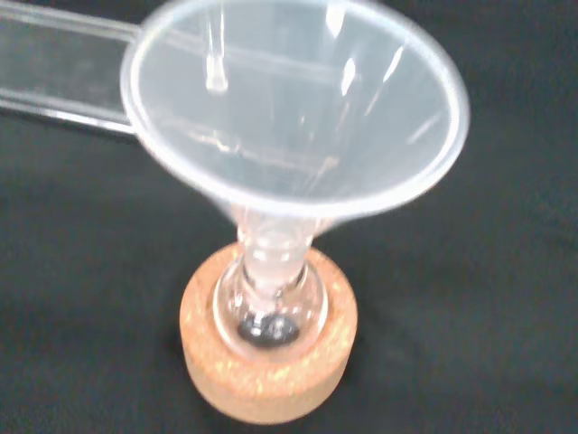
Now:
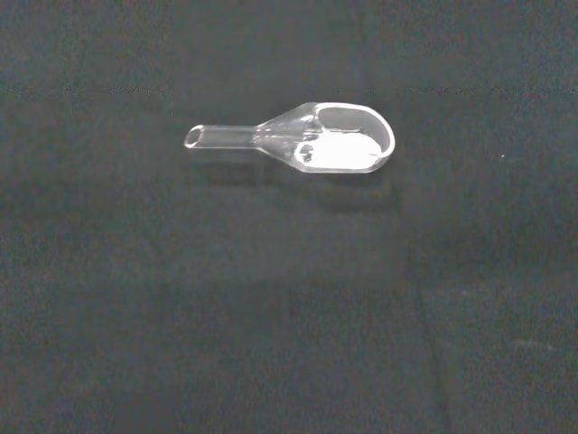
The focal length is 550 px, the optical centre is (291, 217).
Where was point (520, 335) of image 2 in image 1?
out of view
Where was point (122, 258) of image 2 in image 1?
[542, 344]
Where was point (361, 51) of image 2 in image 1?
out of view
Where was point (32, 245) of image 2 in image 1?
[460, 316]
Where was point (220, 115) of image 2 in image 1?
out of view
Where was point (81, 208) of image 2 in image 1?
[495, 291]
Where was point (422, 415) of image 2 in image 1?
out of view
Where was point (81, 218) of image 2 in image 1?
[498, 300]
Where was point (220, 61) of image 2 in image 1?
out of view
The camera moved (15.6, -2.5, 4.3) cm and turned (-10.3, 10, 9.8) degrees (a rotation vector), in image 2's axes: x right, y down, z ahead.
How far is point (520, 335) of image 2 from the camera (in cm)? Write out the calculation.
Same point in image 1: out of view, so can't triangulate
Depth: about 25.7 cm
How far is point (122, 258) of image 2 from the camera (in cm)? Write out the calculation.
Same point in image 1: (542, 344)
Lens distortion: small
Corrected for the turn = (542, 344) rotated by (10.3, -10, -9.8) degrees = (439, 206)
Disparity in x = 439 - 122 = 317 px
Pixels from centre = 439 - 291 = 148 px
Depth = (focal length * move right - pixels from centre * move ahead) / disparity = (550 * 15.6 - 148 * 4.3) / 317 = (8580 - 636.4) / 317 = 7943.6 / 317 = 25.1 cm
